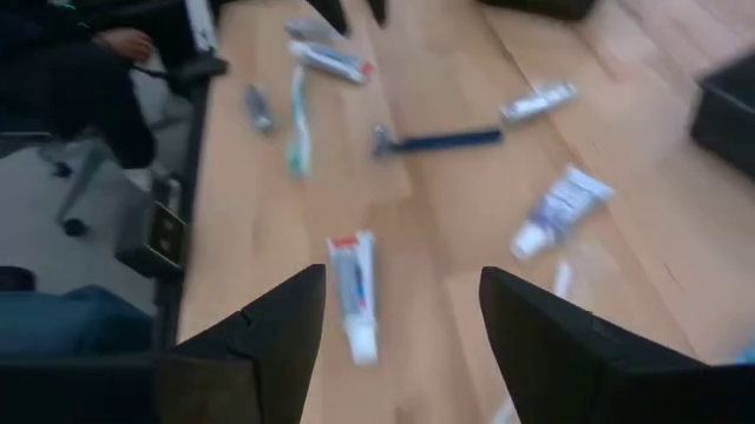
Up or down in image to aim the gripper at the white toothpaste tube at (352, 289) ... down
claw tip to the green toothbrush at (297, 136) distance (millimetres) ... 295
jaw tip to the blue razor at (437, 141) distance (millimetres) ... 256
lateral correction for the white toothpaste tube at (352, 289) (millimetres) ... left by 25
lens-to-white toothpaste tube at (352, 289) distance (millimetres) ... 259
